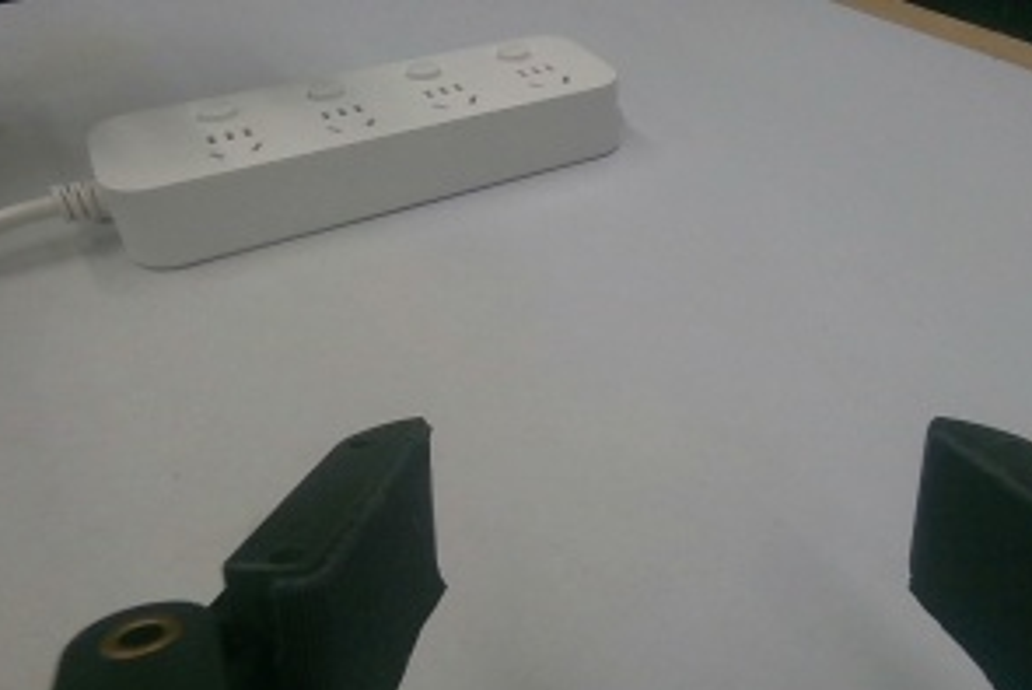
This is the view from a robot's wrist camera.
From the camera's view, the space between the power strip and the round button at pixel 425,71 lies on which side of the round button at pixel 425,71, right or left?
Left
Does moving the round button at pixel 425,71 a short way to the left in the image take it farther from the power strip?
No
